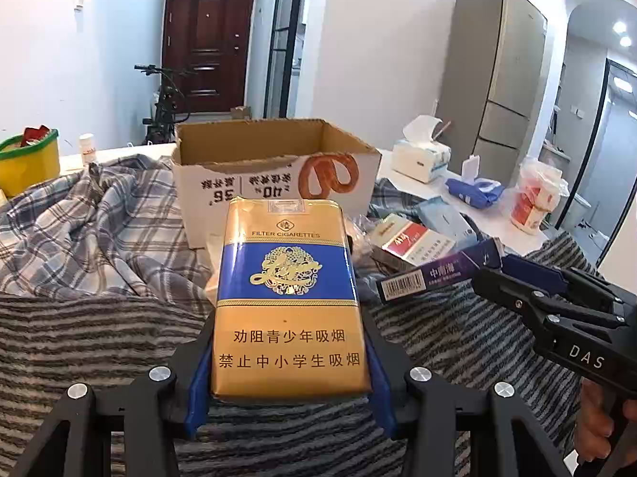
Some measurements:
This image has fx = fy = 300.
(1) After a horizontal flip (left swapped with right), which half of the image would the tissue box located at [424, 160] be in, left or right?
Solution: left
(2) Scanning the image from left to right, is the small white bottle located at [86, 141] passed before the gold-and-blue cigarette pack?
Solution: yes
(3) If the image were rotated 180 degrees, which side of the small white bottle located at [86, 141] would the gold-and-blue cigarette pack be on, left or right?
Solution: left
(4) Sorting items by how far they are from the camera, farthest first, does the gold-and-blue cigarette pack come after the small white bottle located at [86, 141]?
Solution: yes
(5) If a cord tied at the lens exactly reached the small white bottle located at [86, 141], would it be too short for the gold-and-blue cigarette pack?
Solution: no
